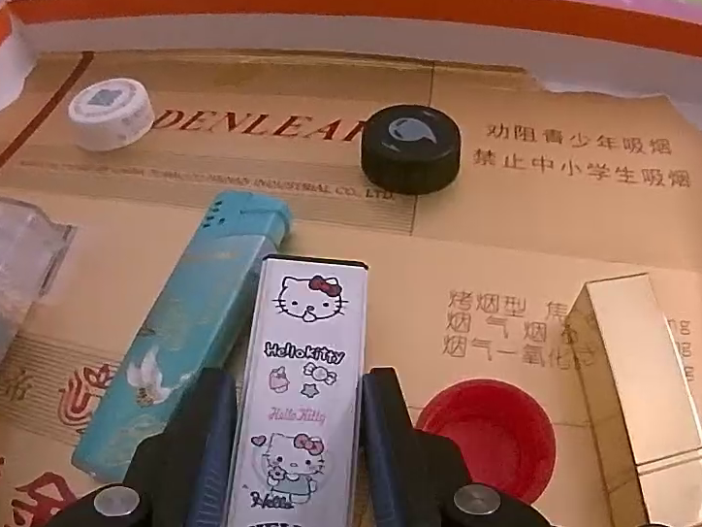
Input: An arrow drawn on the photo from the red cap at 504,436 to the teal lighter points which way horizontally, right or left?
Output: left
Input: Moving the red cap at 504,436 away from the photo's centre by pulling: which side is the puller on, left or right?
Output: right
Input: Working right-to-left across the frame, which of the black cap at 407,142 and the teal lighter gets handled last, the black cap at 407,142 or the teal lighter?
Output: the teal lighter
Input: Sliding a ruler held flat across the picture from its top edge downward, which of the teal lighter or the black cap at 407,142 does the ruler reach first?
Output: the black cap
